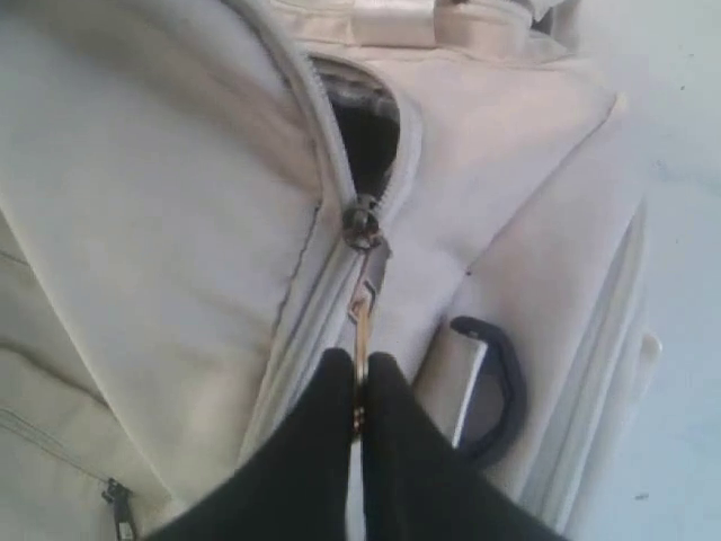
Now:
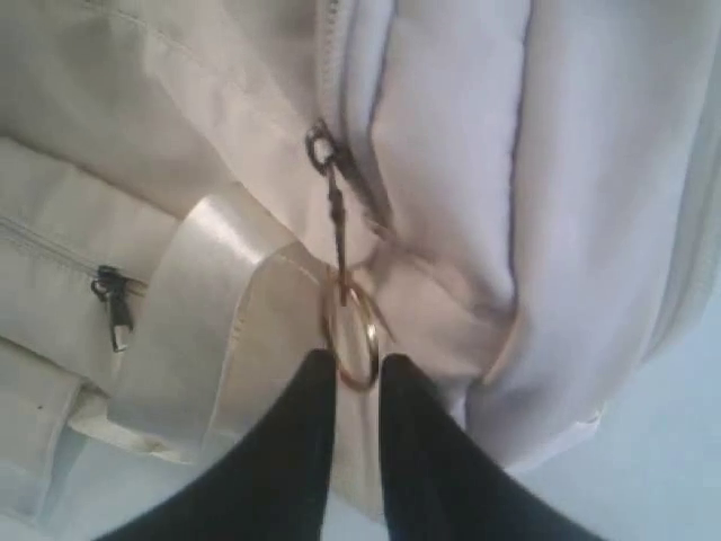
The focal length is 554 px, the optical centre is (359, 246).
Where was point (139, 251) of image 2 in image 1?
[138, 476]
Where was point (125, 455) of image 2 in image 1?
out of view
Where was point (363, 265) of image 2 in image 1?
out of view
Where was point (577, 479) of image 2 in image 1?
out of view
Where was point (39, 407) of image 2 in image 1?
out of view
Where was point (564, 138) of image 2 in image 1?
hidden
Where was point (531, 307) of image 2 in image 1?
out of view
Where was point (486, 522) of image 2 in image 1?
on the gripper
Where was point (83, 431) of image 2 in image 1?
out of view
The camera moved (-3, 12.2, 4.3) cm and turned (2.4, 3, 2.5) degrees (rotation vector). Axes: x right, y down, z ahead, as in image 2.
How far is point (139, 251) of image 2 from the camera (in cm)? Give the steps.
Same point in image 1: (138, 476)
Lens distortion: small
Corrected for the turn = (138, 476) rotated by (-2.4, -3, -2.5) degrees = (110, 520)
Shift in y = 520 - 251 = 269 px
Pixels from centre = 520 - 246 = 274 px
Depth = (focal length × move down - pixels from centre × move ahead) / shift = (554 × 12.2 - 274 × 4.3) / 269 = (6758.8 - 1178.2) / 269 = 5580.6 / 269 = 20.7 cm
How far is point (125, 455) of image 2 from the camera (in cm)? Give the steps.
Same point in image 1: out of view, so can't triangulate
Depth by eye ≈ 28.4 cm
